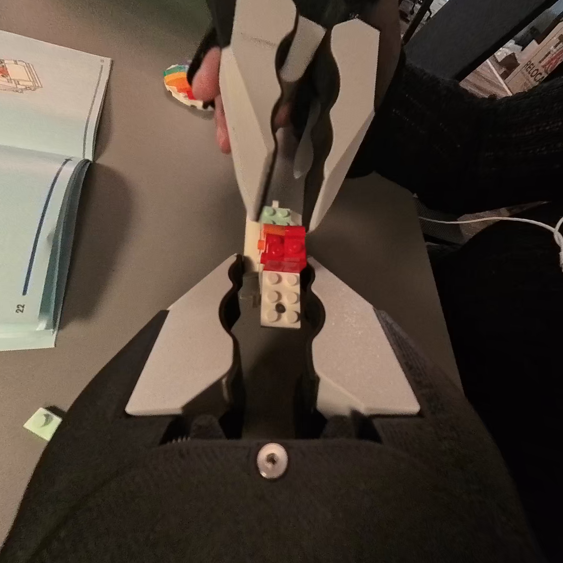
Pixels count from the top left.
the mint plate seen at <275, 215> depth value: 14.4 cm
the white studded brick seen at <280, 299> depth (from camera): 10.8 cm
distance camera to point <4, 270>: 11.3 cm
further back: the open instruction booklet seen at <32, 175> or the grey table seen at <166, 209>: The grey table
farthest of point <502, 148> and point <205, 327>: Point <502, 148>
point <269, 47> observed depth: 10.5 cm
